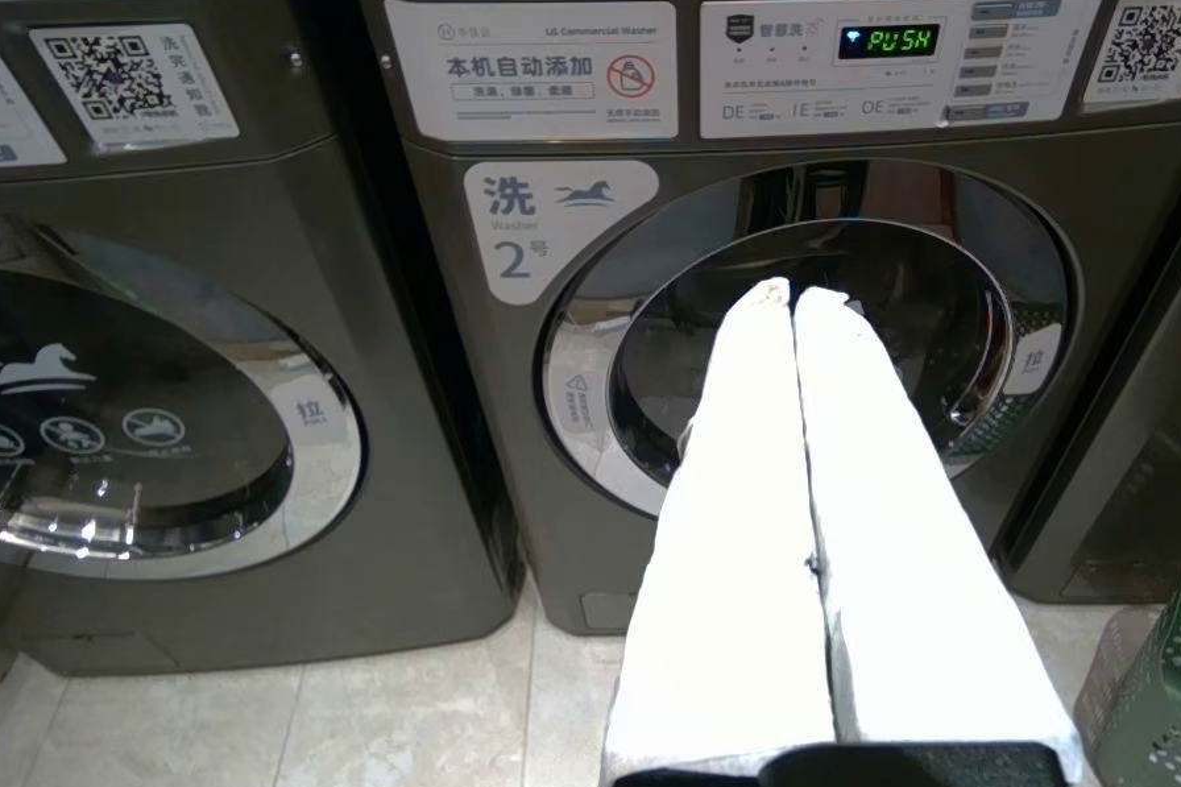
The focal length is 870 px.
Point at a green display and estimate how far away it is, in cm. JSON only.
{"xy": [890, 38], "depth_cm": 59.9}
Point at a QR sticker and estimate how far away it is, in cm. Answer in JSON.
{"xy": [135, 71], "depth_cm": 57.8}
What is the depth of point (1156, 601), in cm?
133.2
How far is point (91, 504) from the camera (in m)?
0.929
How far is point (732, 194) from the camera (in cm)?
69.7
